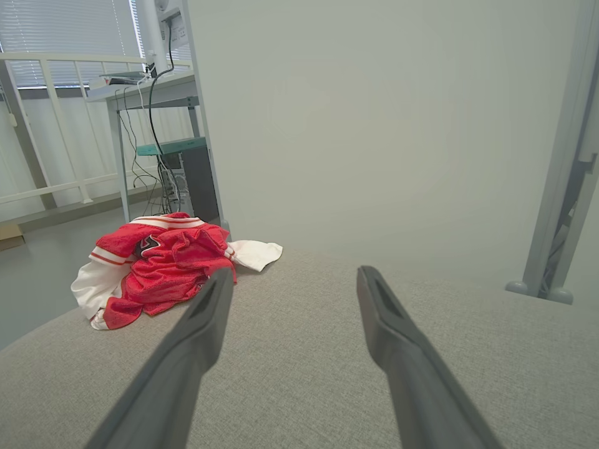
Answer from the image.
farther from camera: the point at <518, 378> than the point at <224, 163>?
no
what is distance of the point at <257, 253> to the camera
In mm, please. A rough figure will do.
about 510 mm
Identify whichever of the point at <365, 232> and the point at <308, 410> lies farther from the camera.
the point at <365, 232>
